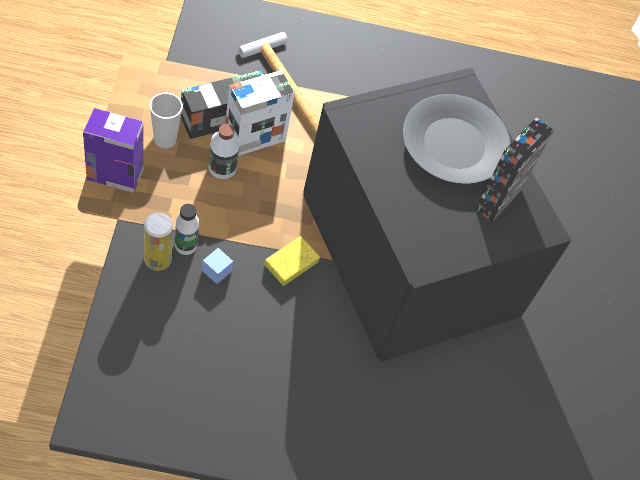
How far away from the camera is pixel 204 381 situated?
6.527 ft

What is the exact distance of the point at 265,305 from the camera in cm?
208.7

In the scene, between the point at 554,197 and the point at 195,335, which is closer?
the point at 195,335

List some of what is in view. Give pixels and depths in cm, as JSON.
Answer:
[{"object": "hammer", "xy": [277, 65], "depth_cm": 236.2}, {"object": "bottle", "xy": [224, 152], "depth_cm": 214.3}]

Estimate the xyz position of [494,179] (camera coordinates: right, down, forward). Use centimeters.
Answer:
(29.3, -10.1, 181.8)

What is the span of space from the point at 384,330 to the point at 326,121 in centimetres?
39.7

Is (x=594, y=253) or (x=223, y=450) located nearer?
(x=223, y=450)

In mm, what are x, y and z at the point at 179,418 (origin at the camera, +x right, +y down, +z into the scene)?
(-252, 321, 1946)

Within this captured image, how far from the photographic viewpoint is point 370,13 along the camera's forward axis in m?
3.495

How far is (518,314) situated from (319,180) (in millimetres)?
472

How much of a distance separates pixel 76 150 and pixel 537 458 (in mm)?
1662

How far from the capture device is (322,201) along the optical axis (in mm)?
2122

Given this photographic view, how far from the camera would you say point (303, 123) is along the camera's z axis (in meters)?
2.323

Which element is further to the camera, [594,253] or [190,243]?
[594,253]

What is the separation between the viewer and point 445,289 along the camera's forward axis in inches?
73.50

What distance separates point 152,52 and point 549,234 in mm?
1752

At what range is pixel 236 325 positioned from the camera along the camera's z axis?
2.057 metres

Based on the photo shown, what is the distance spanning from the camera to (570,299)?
7.183 ft
